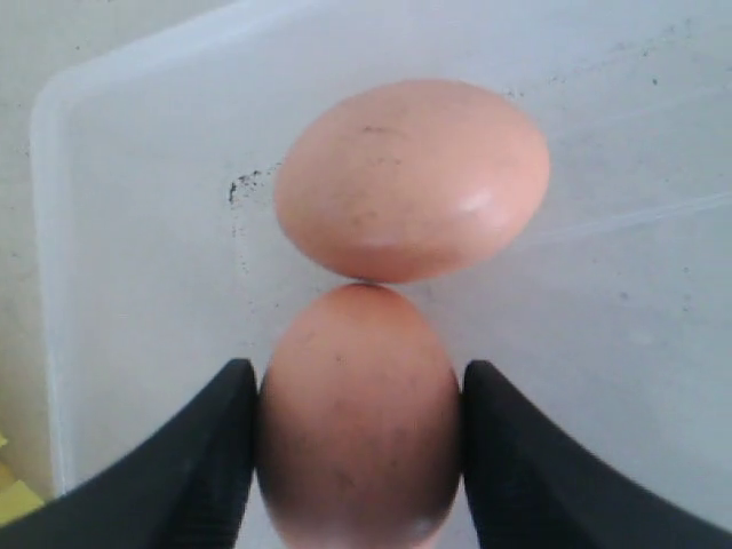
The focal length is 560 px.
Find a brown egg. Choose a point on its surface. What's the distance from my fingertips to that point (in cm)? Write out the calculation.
Where the fingertips would meet: at (361, 400), depth ≈ 12.0 cm
Brown egg: at (359, 440), depth ≈ 9.5 cm
Forward = object depth − fingertip depth = 9.5 − 12.0 = -2.5 cm
Right of the fingertips ≈ 0.0 cm
Down from the fingertips ≈ 0.0 cm
Straight-line distance = √(forward² + right² + down²) = √((-2.5)² + 0.0² + 0.0²) = 2.5 cm
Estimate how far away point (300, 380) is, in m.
0.101
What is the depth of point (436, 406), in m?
0.100
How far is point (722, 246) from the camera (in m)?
0.120
